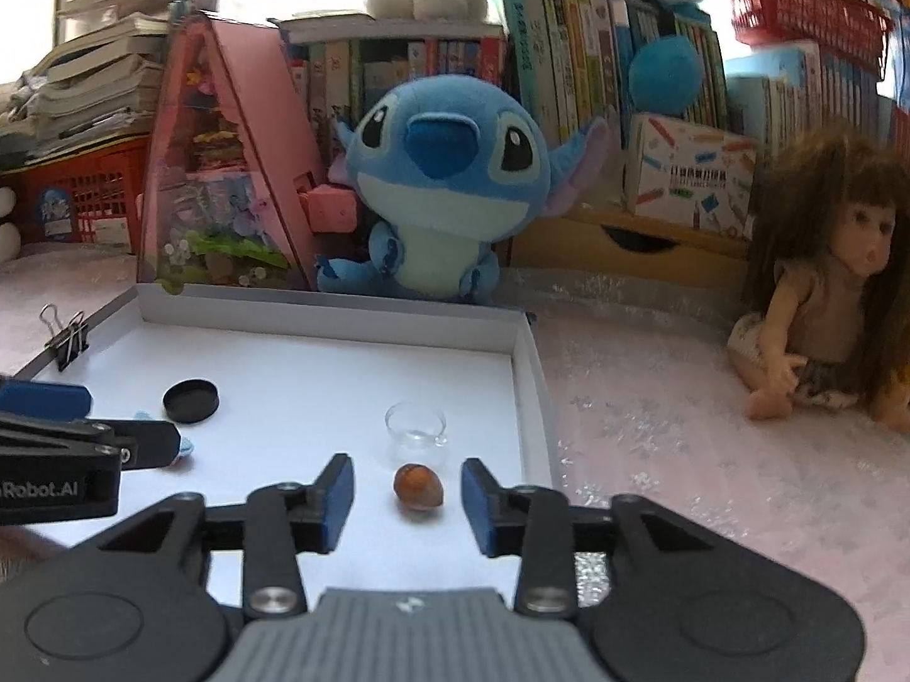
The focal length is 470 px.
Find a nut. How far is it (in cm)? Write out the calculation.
Location: (418, 486)
Opposite edges: (393, 488), (443, 488)
Span in pixels = 443 - 393 = 50 px
Physical span: about 2.2 cm
Distance from the camera = focal length * physical span / span in pixels = 470 * 2.2 / 50 = 20.7 cm
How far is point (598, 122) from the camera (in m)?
0.327
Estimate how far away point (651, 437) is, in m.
0.251
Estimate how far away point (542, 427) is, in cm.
21.5
